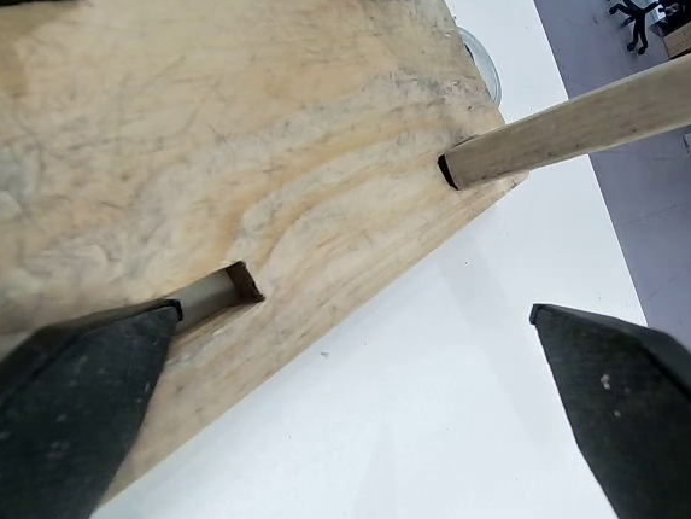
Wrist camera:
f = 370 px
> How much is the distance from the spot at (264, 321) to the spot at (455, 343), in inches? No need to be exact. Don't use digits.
four inches
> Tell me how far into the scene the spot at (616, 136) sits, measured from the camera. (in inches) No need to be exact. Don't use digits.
five inches
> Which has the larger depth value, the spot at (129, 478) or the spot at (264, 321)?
the spot at (264, 321)
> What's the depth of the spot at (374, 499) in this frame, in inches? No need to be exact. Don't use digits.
five inches
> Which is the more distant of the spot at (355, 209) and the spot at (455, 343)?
the spot at (455, 343)
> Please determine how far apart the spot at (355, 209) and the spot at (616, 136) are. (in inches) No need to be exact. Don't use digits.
three inches
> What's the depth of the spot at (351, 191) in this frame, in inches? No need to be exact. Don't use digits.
five inches
